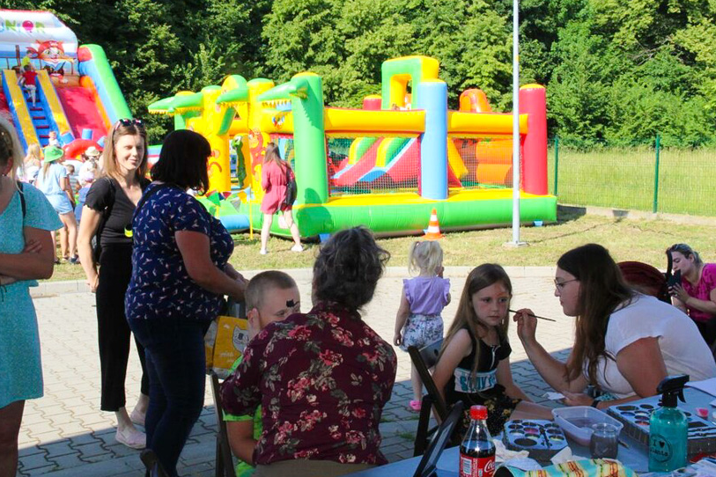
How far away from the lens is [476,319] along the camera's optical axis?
356 centimetres

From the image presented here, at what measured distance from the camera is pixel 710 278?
16.0ft

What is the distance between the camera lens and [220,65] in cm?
3243

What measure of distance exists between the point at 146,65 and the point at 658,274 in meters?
29.5

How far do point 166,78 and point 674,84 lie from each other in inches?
968

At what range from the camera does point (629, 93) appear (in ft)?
119

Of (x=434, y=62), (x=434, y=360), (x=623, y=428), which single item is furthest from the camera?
(x=434, y=62)

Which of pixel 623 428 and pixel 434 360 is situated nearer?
pixel 623 428

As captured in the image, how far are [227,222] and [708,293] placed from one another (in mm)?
9540

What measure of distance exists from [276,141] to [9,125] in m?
10.9

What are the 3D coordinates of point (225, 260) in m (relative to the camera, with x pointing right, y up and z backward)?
(-0.60, -0.10, -3.37)

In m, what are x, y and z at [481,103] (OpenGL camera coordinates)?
(2.83, 3.10, -17.25)

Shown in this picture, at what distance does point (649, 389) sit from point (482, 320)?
2.78ft

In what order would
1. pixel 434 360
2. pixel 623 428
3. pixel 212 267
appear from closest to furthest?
pixel 623 428 → pixel 212 267 → pixel 434 360

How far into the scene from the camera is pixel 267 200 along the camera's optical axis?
37.8ft

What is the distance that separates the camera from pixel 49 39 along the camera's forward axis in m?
16.9

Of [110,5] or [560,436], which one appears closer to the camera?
[560,436]

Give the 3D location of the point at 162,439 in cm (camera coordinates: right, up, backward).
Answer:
(-83, -86, -321)

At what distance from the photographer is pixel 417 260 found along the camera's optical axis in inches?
197

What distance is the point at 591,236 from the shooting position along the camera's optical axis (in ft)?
44.3

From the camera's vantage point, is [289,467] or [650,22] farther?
[650,22]

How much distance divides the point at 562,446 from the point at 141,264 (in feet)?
6.09

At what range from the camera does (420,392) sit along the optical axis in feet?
16.3
